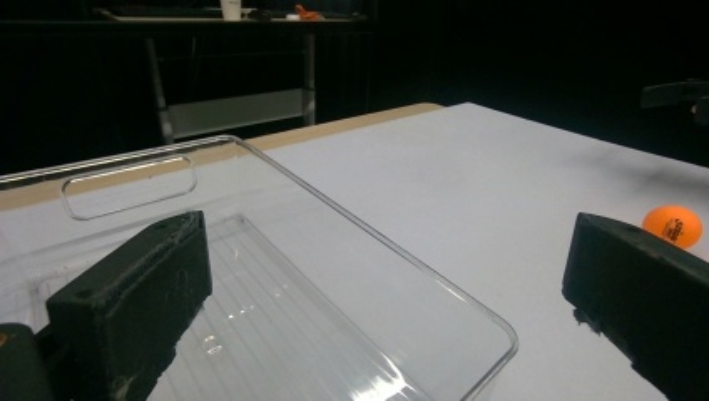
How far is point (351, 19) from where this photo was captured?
142.3 centimetres

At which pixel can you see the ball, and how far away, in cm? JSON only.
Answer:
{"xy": [674, 226], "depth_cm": 30.0}

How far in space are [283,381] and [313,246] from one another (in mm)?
82

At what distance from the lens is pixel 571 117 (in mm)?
657

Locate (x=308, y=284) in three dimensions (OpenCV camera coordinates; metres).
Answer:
(-0.031, 0.060, 0.254)

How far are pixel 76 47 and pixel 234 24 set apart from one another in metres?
0.54

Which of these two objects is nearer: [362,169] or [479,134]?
[362,169]

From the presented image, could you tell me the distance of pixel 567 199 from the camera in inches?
15.55

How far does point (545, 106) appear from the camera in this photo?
69.5 cm

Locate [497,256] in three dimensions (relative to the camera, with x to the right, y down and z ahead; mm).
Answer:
(119, 47, 298)

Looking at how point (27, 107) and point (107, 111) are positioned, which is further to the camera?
point (107, 111)

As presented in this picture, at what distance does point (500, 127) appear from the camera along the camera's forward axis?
0.61 m

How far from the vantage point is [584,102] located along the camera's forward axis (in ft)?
2.08

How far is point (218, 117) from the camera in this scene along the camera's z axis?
1889mm

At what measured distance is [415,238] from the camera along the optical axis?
316mm

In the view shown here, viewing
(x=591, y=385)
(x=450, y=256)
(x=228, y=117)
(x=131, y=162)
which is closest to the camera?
(x=591, y=385)

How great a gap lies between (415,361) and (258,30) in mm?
1218

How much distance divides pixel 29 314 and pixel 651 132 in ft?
2.52
